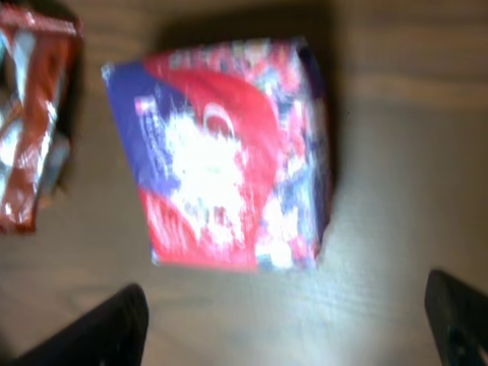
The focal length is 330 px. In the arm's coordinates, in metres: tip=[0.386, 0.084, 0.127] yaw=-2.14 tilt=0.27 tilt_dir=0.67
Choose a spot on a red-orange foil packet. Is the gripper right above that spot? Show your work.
Red-orange foil packet: pixel (42, 39)
Spot straight below the gripper: (318, 195)
Gap right in the image ≈ -0.195 m
Gap up in the image ≈ 0.082 m
Image right, in the arm's axes = (cos(yaw), sin(yaw)) = (cos(-2.14), sin(-2.14)) = (-0.539, -0.842)
Image up, in the arm's axes = (-sin(yaw), cos(yaw)) = (0.842, -0.539)
Move = gap right · image right + gap up · image up = -0.195 · (-0.539, -0.842) + 0.082 · (0.842, -0.539) = (0.174, 0.120) m
Target = tip + move = (0.386, 0.084) + (0.174, 0.120) = (0.560, 0.204) m
Length of the move = √(0.174² + 0.120²) = 0.211 m
Lined up (within 0.02 m)? 0.211 ≥ 0.02, so no
